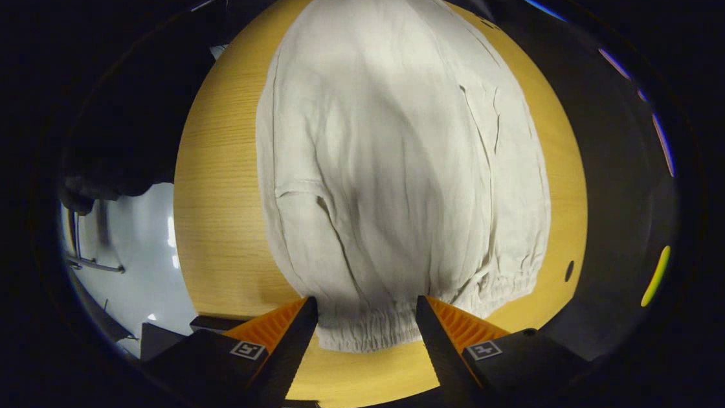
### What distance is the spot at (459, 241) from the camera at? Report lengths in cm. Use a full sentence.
In camera coordinates, the spot at (459, 241) has a depth of 15 cm.

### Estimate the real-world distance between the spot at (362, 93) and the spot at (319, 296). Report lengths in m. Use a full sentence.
As the crow flies, the spot at (362, 93) to the spot at (319, 296) is 0.16 m.

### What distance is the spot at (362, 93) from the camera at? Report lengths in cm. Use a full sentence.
In this image, the depth of the spot at (362, 93) is roughly 13 cm.

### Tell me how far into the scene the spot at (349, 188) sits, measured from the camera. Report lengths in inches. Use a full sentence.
The spot at (349, 188) is at a depth of 5 in.

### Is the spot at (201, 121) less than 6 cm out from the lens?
no

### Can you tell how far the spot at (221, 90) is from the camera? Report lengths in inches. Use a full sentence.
The spot at (221, 90) has a depth from the camera of 4 in.

